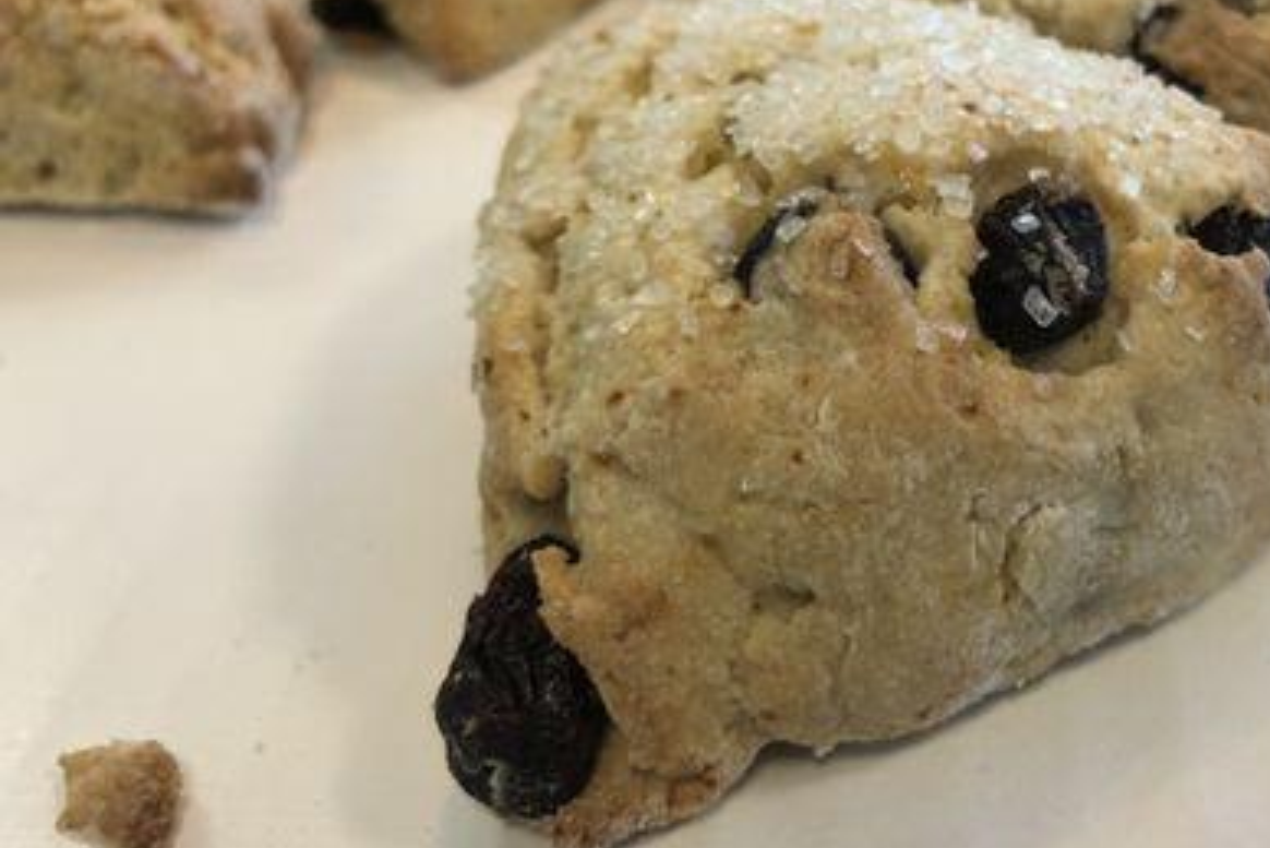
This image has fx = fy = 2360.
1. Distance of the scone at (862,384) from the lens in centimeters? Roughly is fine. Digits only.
19
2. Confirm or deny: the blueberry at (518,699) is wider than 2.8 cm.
No
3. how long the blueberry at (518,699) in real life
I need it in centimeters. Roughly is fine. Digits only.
2
